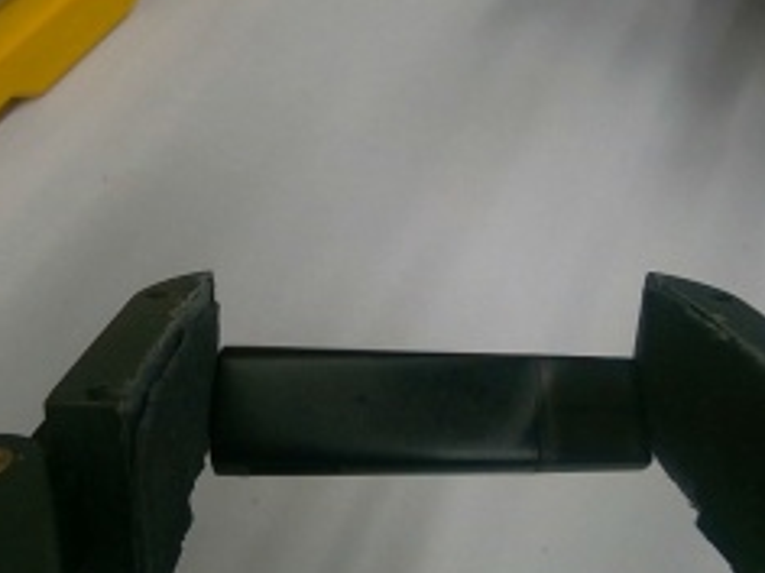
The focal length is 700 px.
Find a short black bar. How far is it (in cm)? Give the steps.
Pixel: (322, 412)
Opposite edges: (215, 411), (636, 411)
Size in the image = 636 − 215 = 421 px
Real size ≈ 5.0 cm
Depth = focal length × real size / size in the image = 700 × 5.0 / 421 = 8.3 cm
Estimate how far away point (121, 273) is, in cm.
19.3
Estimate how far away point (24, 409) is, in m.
0.171
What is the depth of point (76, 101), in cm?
22.2
